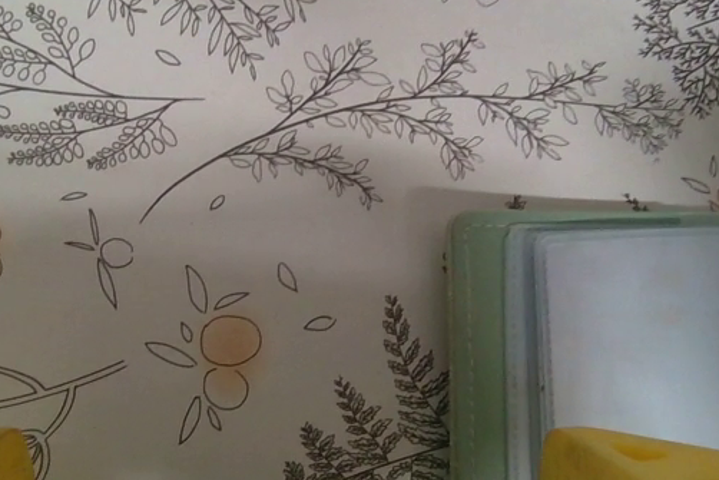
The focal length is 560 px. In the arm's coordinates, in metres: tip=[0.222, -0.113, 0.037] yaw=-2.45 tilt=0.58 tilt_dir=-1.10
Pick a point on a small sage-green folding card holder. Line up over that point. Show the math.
Small sage-green folding card holder: at (480, 390)
Spot straight below the gripper: (288, 420)
Gap right in the image ~ 0.040 m
Gap up in the image ~ 0.006 m
Image right, in the arm's axes = (cos(yaw), sin(yaw)) = (cos(-2.45), sin(-2.45)) = (-0.770, -0.638)
Image up, in the arm's axes = (-sin(yaw), cos(yaw)) = (0.638, -0.770)
Move = gap right * image right + gap up * image up = 0.040 * (-0.770, -0.638) + 0.006 * (0.638, -0.770) = (-0.027, -0.030) m
New position = tip + move = (0.222, -0.113) + (-0.027, -0.030) = (0.195, -0.143) m
Distance to move = sqrt((-0.027)**2 + (-0.030)**2) = 0.040 m
Lined up before moving (within 0.02 m)? 0.040 >= 0.02, so no
